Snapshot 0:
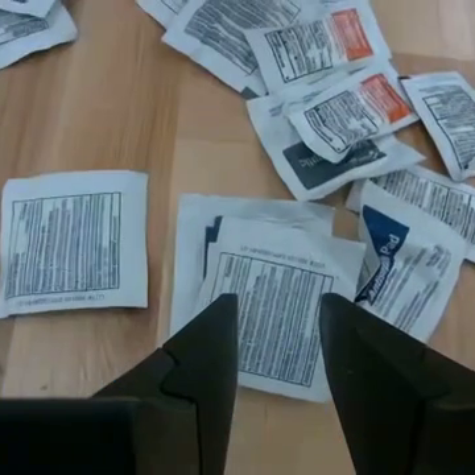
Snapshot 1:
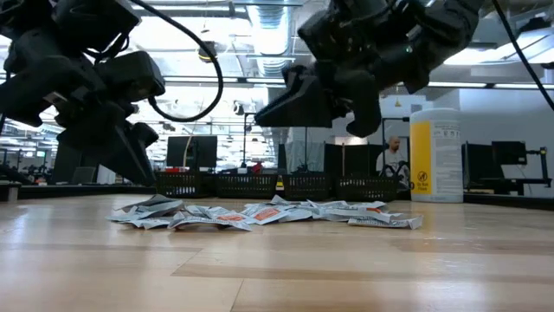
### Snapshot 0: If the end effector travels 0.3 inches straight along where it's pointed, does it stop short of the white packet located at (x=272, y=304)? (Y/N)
Y

